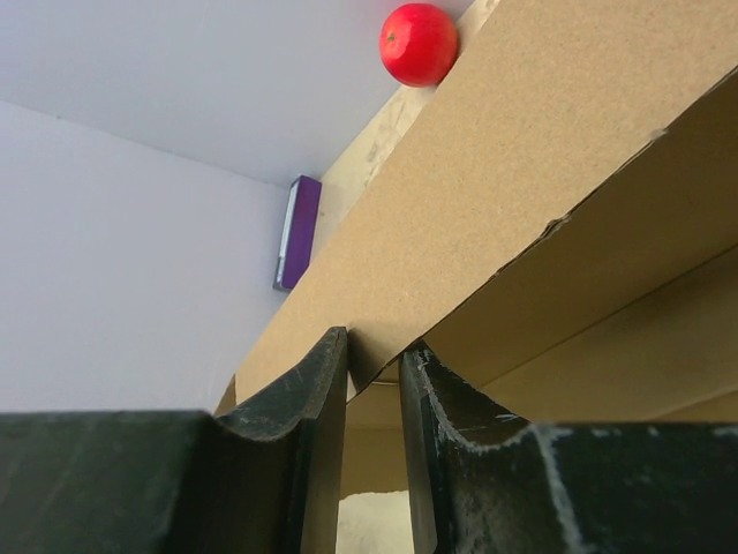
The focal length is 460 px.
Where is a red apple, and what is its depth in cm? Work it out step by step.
Pixel: (419, 39)
Endpoints: (379, 45), (457, 45)
Apparent size = 457 − 379 = 78 px
True size ≈ 7.7 cm
Depth = focal length × true size ÷ apparent size = 460 × 7.7 ÷ 78 = 45.4 cm
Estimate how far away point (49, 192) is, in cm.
62.1
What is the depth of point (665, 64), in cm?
7.9
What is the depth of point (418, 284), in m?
0.13
